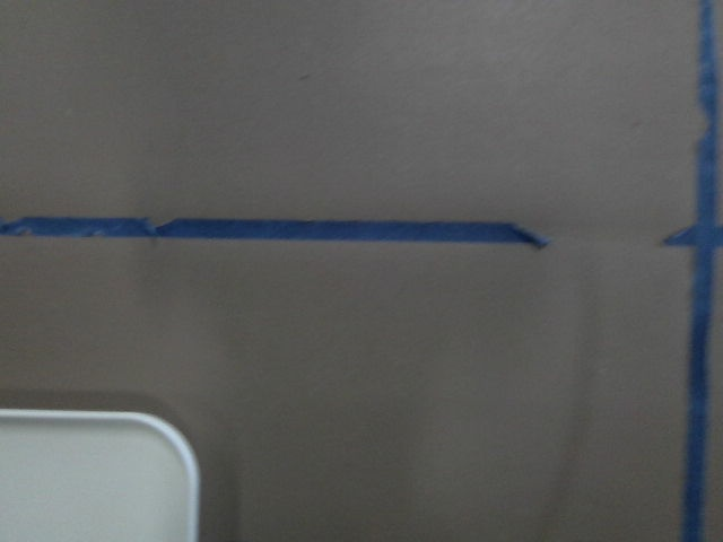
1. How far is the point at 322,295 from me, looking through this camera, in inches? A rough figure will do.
10 inches
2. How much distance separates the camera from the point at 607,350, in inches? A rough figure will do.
9 inches
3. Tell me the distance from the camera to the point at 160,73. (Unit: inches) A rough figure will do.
10 inches
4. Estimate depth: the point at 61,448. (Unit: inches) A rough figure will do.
10 inches
